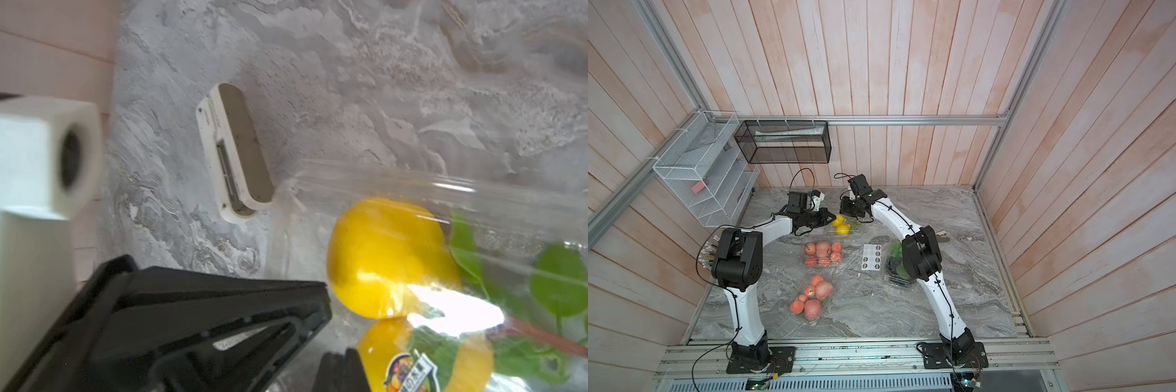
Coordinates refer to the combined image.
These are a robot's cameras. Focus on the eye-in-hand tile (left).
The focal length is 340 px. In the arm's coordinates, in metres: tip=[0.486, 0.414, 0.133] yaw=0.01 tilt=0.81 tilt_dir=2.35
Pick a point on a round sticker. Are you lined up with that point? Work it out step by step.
Round sticker: pixel (411, 385)
Going straight down, the gripper lands at: (426, 319)
Gap right in the image ≈ -0.001 m
Gap up in the image ≈ -0.020 m
Image right, in the arm's axes = (cos(yaw), sin(yaw)) = (cos(0.01), sin(0.01)) = (1.000, 0.010)
Image up, in the arm's axes = (-sin(yaw), cos(yaw)) = (-0.010, 1.000)
Move = gap right × image right + gap up × image up = -0.001 × (1.000, 0.010) + (-0.020) × (-0.010, 1.000) = (-0.001, -0.020) m
New position = tip + move = (0.486, 0.414) + (-0.001, -0.020) = (0.485, 0.394) m
Distance to move = √((-0.001)² + (-0.020)²) = 0.02002 m
Lined up (within 0.02 m)? 0.02002 ≥ 0.02, so no
